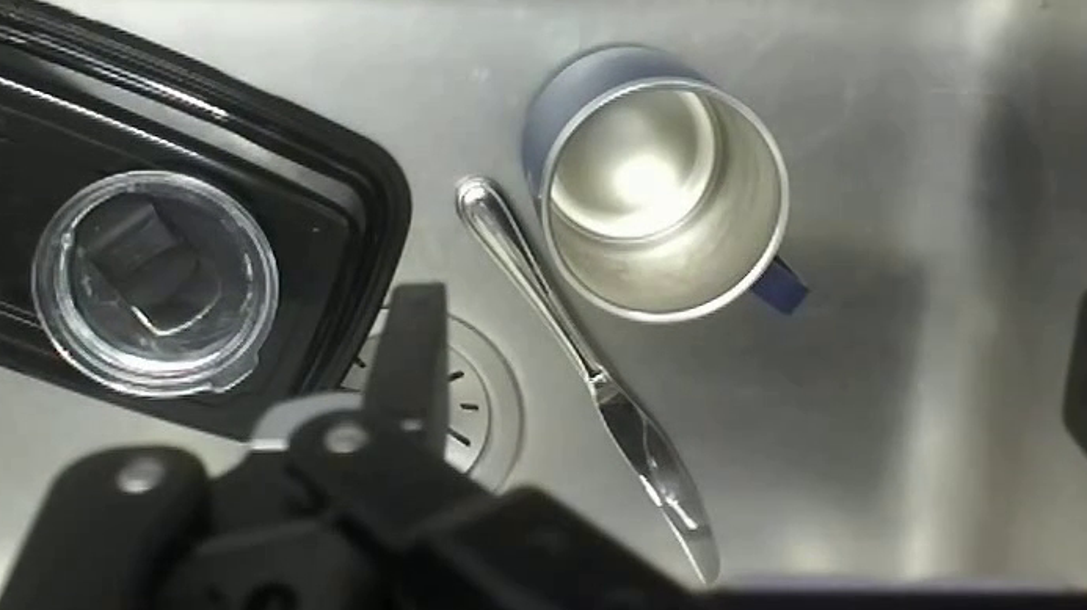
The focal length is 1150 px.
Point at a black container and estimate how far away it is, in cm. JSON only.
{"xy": [21, 101], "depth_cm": 42.2}
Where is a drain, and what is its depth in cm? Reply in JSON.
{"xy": [480, 446], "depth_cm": 52.4}
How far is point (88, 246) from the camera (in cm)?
43.5
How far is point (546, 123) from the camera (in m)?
0.46
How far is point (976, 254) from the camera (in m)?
0.52
